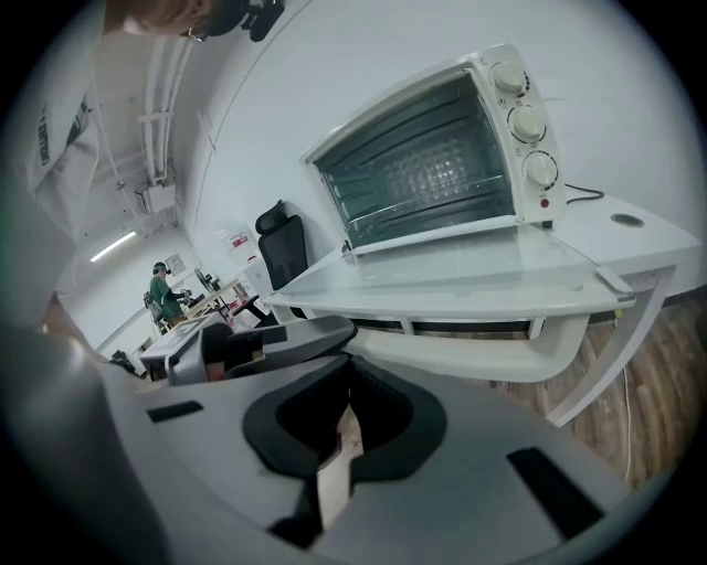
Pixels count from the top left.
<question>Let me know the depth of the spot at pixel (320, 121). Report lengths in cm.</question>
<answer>65.1 cm</answer>
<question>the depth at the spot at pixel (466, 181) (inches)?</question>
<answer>13.4 in</answer>
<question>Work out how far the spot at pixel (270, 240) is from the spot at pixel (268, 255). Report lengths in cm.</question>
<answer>12.5 cm</answer>
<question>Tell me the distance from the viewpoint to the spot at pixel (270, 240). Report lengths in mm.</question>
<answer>1179 mm</answer>
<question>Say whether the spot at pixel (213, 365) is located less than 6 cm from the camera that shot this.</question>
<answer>no</answer>
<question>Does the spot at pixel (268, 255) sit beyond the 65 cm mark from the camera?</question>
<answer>yes</answer>
